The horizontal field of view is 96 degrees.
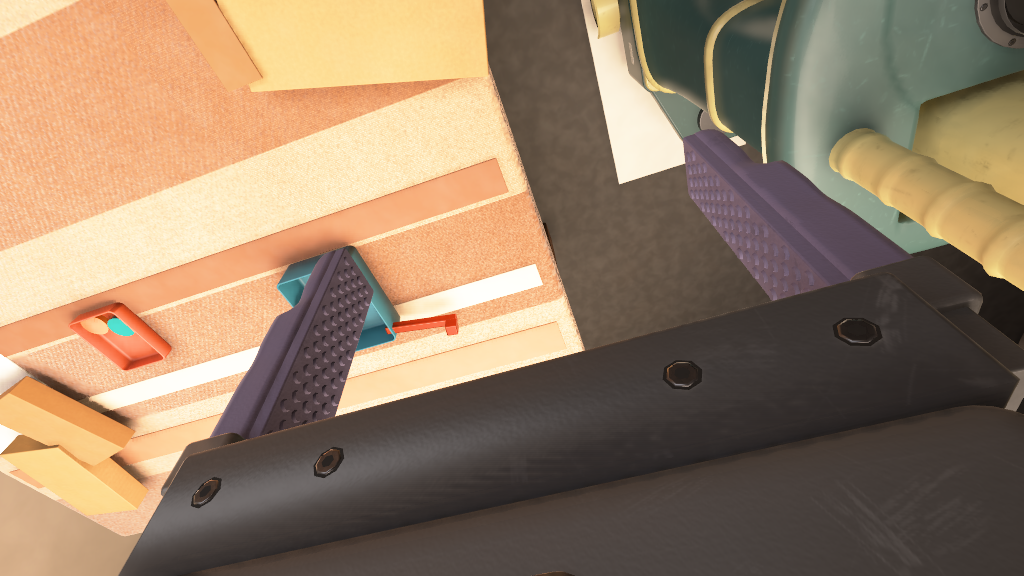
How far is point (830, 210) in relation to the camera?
91mm

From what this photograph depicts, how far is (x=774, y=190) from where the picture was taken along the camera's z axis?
3.99 inches

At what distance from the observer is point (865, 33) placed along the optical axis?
399 mm

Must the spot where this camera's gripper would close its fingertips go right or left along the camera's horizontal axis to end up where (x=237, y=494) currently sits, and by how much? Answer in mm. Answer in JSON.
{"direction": "left", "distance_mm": 40}

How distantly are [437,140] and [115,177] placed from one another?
1.596 ft

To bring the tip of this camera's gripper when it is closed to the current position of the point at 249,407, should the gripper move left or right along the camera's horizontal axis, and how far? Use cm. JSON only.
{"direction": "left", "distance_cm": 5.9}

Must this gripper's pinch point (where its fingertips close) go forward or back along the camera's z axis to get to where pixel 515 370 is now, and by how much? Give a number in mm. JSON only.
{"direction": "back", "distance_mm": 83}

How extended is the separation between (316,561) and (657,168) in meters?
1.628

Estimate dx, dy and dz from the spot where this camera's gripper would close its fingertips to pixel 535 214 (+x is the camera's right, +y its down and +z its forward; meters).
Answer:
(0.038, -0.100, 0.616)

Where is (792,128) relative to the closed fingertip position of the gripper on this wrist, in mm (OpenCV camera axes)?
(274, -135, 302)

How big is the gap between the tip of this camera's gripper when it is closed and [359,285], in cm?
5.6

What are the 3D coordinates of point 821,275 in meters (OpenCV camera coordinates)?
(0.054, -0.002, 0.080)

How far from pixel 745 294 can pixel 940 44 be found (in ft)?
5.322

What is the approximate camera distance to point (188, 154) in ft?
2.216

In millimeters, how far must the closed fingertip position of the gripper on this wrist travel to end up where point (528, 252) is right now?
654

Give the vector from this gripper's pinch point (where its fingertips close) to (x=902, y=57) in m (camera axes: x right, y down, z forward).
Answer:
(0.348, -0.184, 0.262)

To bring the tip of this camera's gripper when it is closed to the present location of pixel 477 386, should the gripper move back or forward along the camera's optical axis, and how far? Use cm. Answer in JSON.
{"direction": "back", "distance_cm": 8.3}

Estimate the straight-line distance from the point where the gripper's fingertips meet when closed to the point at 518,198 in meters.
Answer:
0.602

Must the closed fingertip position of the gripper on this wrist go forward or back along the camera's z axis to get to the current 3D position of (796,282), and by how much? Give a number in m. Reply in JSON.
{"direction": "back", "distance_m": 0.061}

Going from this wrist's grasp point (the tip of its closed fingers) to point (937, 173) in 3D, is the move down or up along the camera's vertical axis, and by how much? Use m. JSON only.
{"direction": "up", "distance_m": 0.069}
